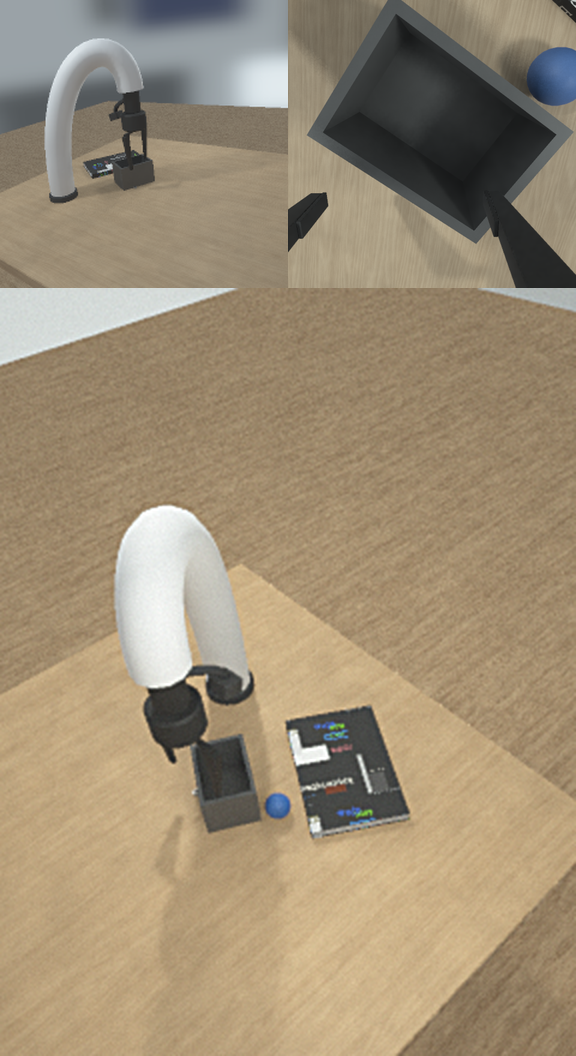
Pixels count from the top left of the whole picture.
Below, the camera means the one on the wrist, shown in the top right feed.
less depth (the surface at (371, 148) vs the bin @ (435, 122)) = surface at (371, 148)
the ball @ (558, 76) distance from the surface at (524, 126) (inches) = 1.5
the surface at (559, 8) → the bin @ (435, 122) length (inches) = 4.8
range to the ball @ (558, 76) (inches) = 6.8
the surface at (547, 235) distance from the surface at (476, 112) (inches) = 5.2
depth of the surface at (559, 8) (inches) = 7.8
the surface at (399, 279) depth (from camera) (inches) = 10.3
